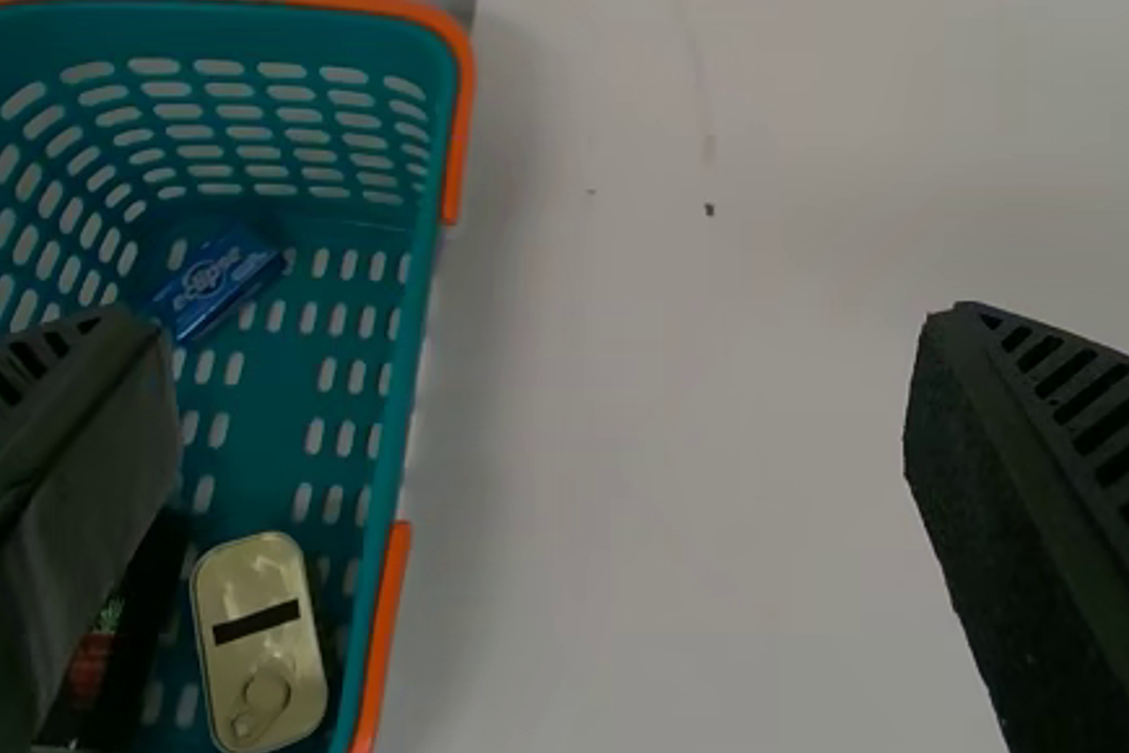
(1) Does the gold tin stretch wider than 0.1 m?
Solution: no
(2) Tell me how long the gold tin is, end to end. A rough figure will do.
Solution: Measured end to end, the gold tin is approximately 0.10 m.
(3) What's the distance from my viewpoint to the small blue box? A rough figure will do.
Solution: The depth of the small blue box is 0.60 m.
